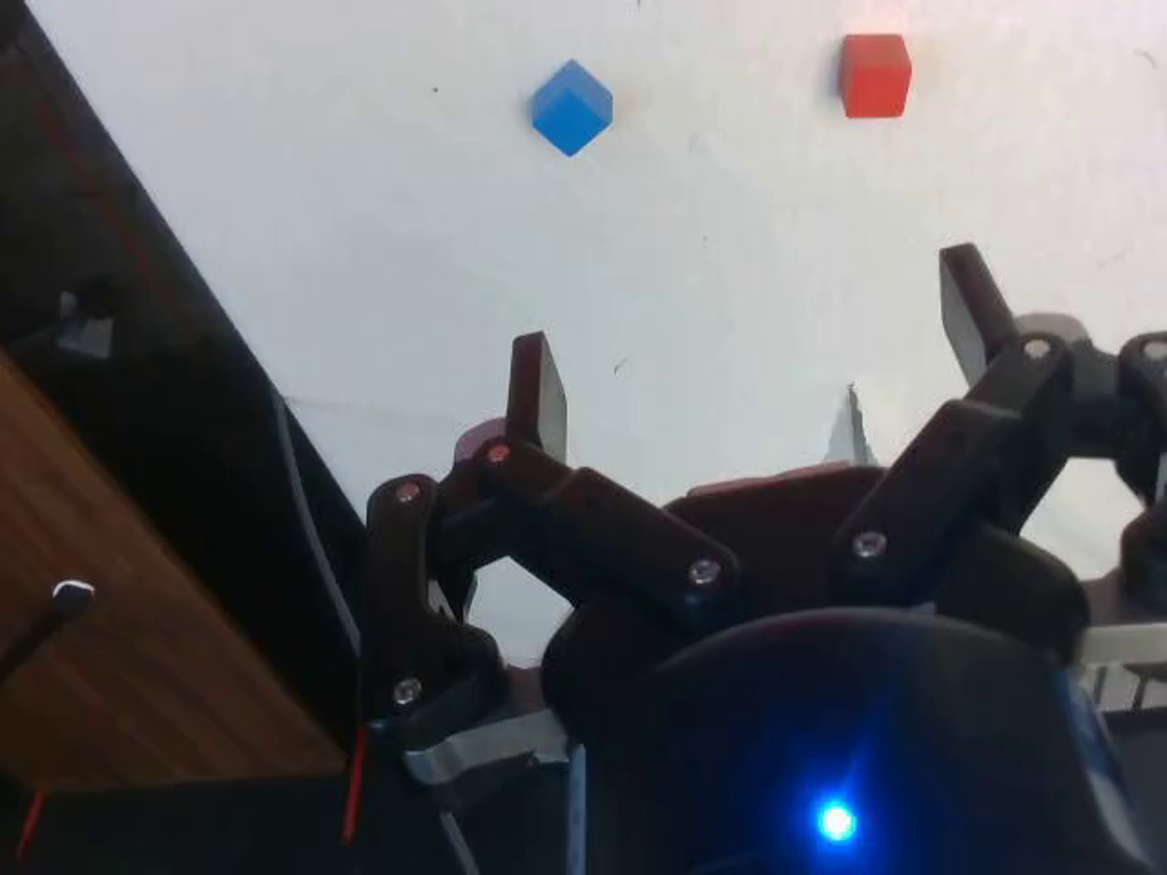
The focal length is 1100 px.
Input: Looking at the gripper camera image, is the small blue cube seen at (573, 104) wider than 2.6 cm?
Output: yes
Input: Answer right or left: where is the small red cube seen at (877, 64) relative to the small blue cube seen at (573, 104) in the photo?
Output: right
